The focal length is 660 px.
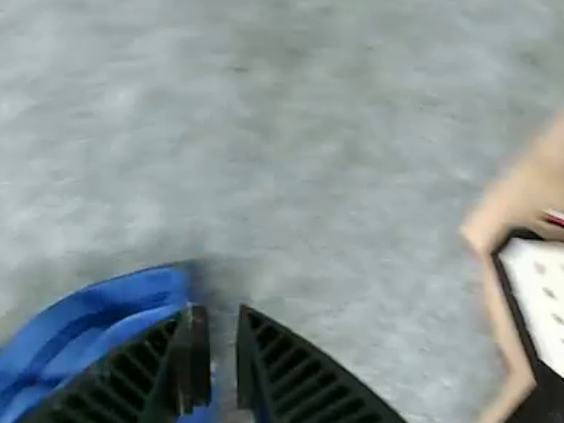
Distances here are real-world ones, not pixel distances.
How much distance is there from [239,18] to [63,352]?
0.141m

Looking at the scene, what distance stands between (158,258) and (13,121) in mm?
77

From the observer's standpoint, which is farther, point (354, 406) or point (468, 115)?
point (468, 115)

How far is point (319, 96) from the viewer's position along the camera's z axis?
0.254 meters

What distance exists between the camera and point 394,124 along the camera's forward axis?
0.256 m

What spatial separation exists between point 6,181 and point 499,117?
0.627 ft

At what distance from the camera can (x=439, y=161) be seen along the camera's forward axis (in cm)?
25.8

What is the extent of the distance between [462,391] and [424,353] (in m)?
0.021

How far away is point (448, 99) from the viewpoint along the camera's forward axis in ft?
0.836

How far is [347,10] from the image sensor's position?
250mm

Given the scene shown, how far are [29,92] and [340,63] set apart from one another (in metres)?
0.119

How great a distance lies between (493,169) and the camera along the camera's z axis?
10.21 inches

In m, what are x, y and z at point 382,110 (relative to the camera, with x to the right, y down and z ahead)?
(0.038, -0.038, 0.255)

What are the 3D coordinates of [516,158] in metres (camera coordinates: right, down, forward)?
(0.088, -0.020, 0.259)

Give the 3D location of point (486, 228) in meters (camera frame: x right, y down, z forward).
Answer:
(0.078, 0.007, 0.263)

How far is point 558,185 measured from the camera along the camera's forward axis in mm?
262

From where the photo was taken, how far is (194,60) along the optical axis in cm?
25.1

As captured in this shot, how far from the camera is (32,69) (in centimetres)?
25.0

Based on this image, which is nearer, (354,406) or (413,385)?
(354,406)

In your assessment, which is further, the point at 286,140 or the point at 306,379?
the point at 286,140

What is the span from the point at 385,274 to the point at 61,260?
5.07 inches
